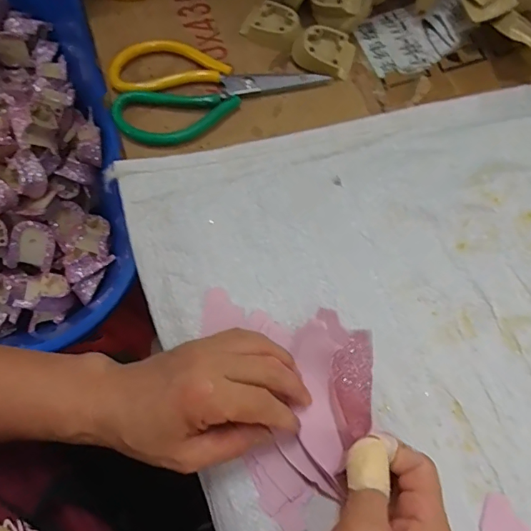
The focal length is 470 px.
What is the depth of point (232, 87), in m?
0.411
